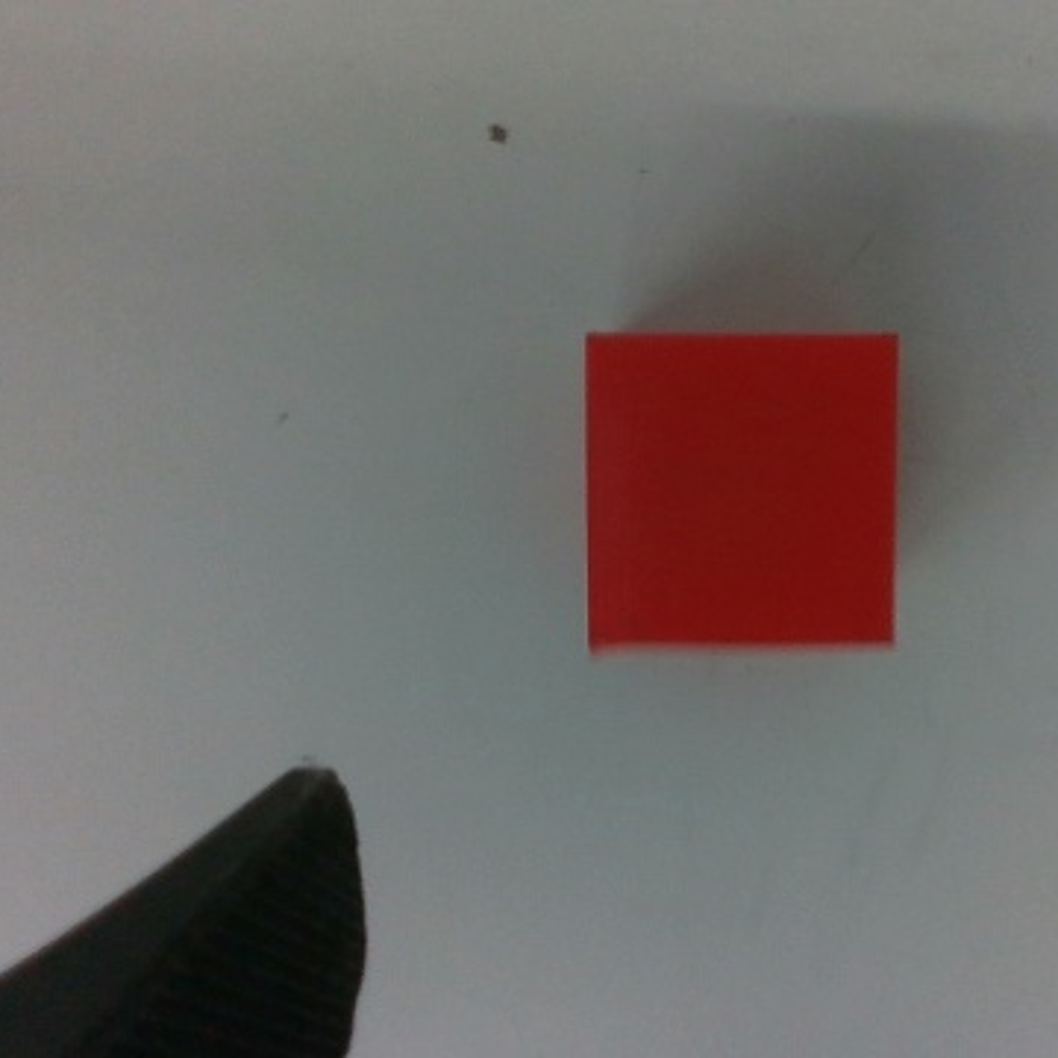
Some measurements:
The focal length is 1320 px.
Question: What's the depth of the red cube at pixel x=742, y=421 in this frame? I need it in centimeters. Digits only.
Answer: 20.5

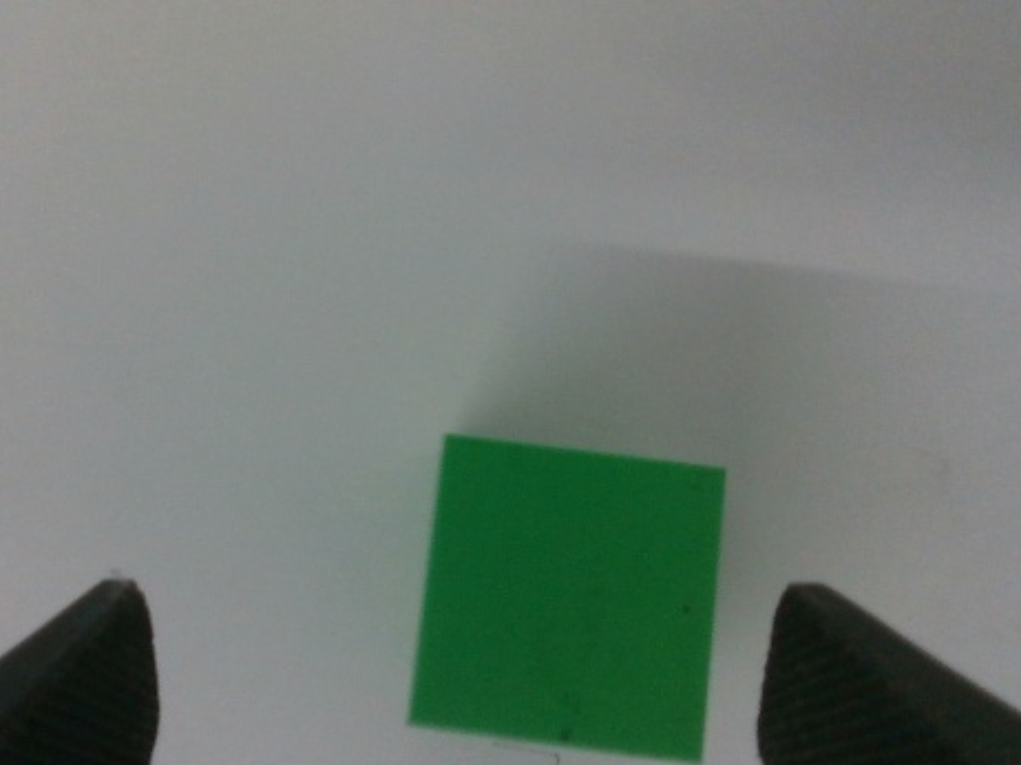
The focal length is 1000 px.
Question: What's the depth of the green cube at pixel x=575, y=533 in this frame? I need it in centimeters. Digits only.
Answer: 17.7

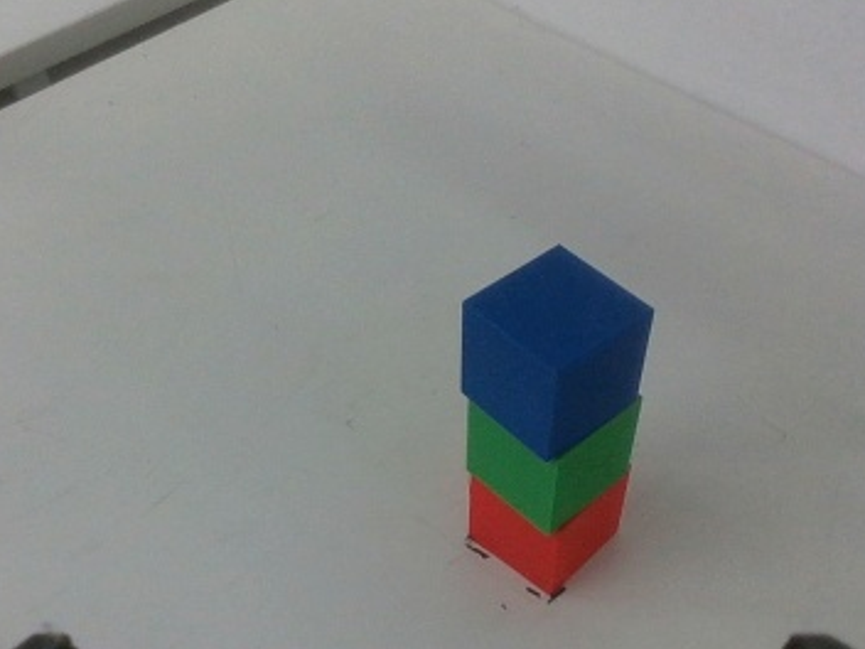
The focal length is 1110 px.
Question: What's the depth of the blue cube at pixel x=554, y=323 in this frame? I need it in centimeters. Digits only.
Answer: 39.9

